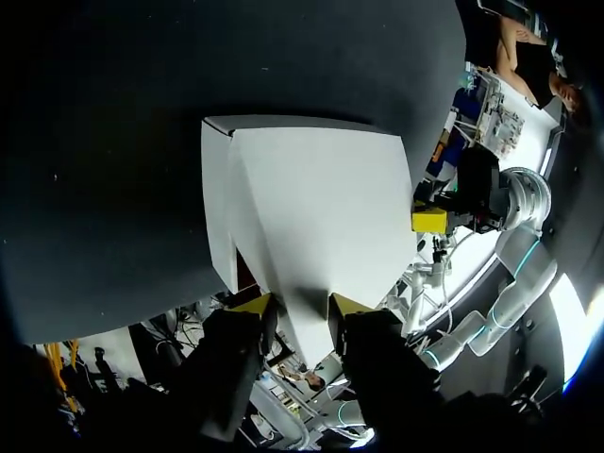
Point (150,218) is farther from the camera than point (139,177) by 0.8 inches.
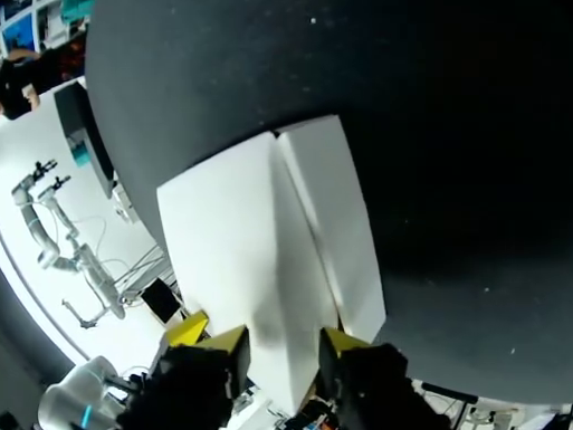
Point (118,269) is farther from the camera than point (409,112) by 94.5 inches.
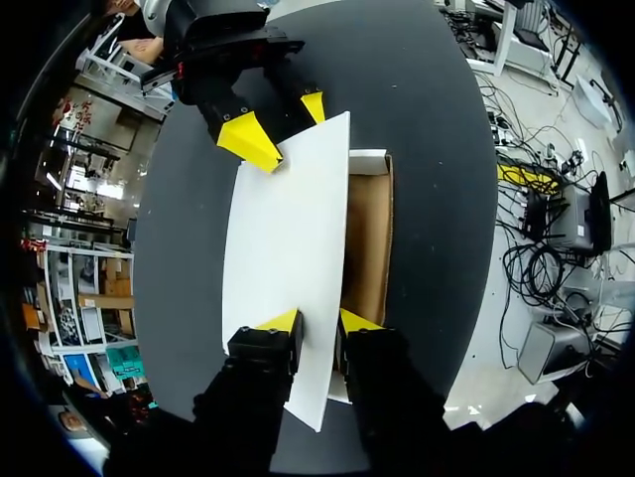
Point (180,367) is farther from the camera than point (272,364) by 8.4 inches.
